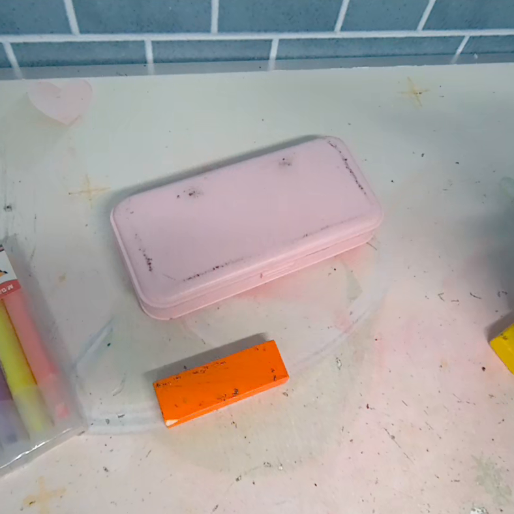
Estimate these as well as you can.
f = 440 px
Prompt: Any idea how wide the pink case at (241, 224) is?
Response: Around 0.090 m

Prompt: Give me a length estimate for the pink case at (241, 224).
Response: Around 0.194 m

Prompt: What's the z-distance of the pink case at (241, 224) from the camera?
Response: Around 0.322 m

